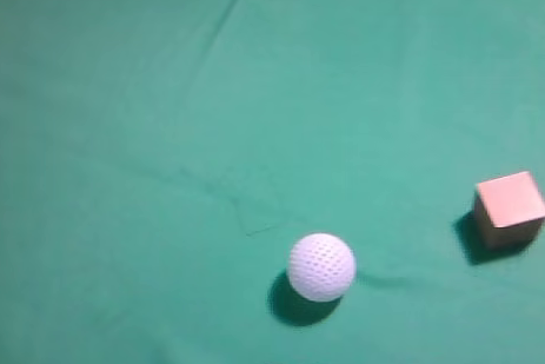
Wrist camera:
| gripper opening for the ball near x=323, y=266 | 1.5 inches |
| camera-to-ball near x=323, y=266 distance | 12.8 inches |
